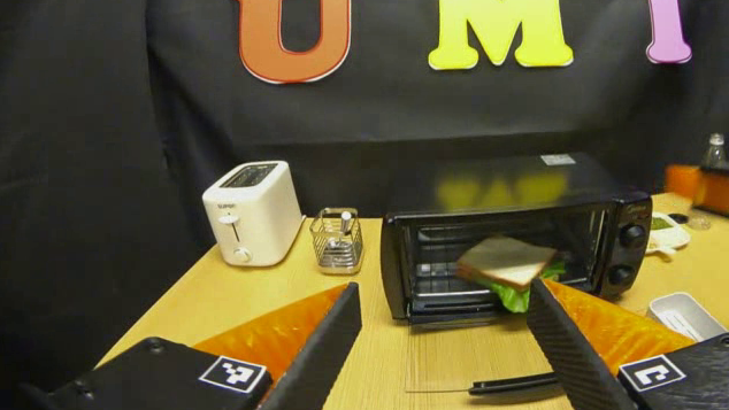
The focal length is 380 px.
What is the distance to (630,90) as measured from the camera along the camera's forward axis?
624 mm

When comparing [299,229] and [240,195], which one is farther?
[299,229]

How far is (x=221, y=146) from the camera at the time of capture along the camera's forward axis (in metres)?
0.828

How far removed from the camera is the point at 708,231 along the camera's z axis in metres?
0.463

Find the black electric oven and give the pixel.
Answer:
[522,232]

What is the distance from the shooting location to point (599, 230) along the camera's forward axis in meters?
0.374

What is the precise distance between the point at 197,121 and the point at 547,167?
2.524ft

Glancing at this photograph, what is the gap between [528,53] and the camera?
2.136ft

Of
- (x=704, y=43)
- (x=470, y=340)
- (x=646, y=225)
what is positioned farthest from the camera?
(x=704, y=43)

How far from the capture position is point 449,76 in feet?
2.273

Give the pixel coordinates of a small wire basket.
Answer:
(338, 239)

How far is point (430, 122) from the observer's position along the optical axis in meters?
0.728

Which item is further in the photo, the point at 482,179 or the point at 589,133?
the point at 589,133

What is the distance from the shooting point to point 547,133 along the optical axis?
0.698 meters

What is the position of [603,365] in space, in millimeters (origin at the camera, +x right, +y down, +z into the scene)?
(59, 54, 76)

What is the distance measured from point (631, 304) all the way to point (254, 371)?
0.498 meters

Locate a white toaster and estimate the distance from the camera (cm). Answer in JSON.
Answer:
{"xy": [252, 227], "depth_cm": 57.4}

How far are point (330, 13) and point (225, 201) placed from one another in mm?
480

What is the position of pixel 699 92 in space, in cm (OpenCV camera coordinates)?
(83.2, -28.1, 59.2)

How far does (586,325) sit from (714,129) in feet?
3.242
